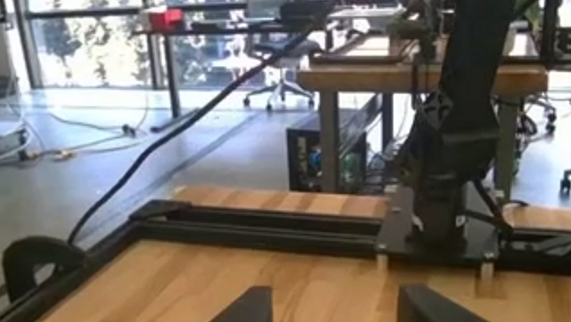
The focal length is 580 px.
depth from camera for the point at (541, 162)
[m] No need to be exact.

3.32 metres.

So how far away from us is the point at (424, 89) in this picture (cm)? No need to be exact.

I'd estimate 172 centimetres.

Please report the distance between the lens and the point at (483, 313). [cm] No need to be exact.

Looks like 52 centimetres.

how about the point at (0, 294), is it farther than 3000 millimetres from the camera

no

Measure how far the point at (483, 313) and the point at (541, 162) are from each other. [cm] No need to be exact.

Estimated: 308 centimetres.

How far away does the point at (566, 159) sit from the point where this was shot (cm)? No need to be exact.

331 centimetres from the camera.

